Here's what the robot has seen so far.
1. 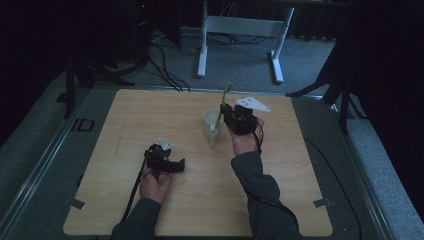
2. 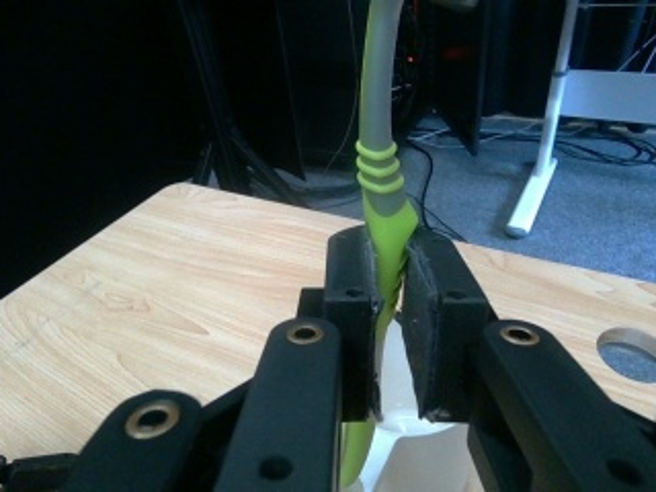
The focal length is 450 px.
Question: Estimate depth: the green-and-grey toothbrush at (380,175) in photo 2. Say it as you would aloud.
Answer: ninety-five millimetres

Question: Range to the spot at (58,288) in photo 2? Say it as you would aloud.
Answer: four hundred sixty-two millimetres

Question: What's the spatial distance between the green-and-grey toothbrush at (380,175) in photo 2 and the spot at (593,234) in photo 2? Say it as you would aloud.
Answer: one thousand four hundred twenty-eight millimetres

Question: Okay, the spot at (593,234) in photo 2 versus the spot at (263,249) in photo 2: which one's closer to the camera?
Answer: the spot at (263,249) in photo 2

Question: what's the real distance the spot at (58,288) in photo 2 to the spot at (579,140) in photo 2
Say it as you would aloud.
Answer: one thousand eight hundred ninety-one millimetres

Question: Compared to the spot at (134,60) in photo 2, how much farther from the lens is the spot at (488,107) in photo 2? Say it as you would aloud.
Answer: eight hundred twenty-three millimetres

